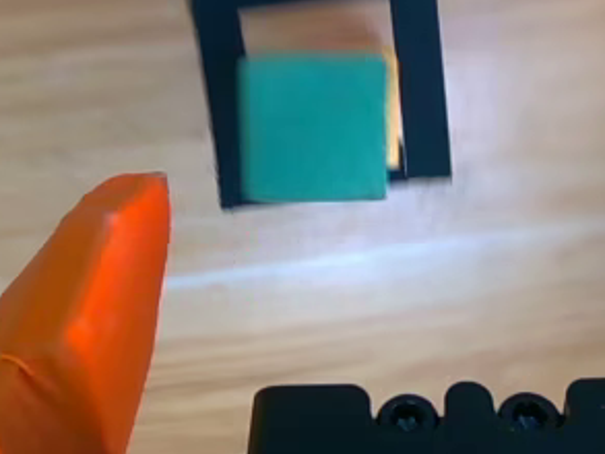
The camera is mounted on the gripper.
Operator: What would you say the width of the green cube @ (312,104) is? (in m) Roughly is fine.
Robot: 0.05m.
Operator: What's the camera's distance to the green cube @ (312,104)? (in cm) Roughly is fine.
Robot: 29cm.
